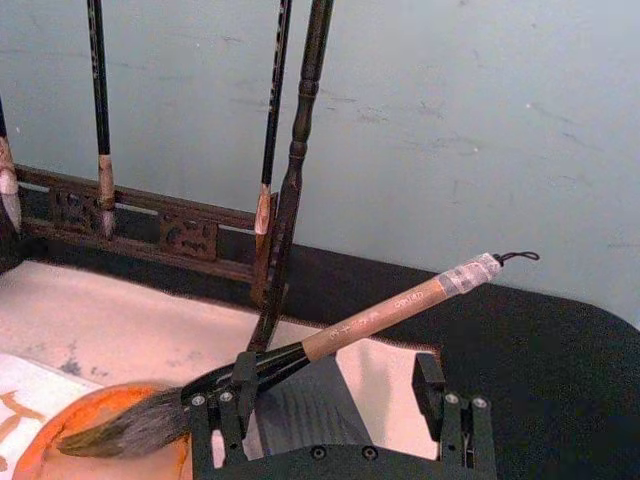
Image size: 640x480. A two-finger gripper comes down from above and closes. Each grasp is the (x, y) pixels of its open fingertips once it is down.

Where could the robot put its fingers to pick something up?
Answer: [[356, 310], [380, 361]]

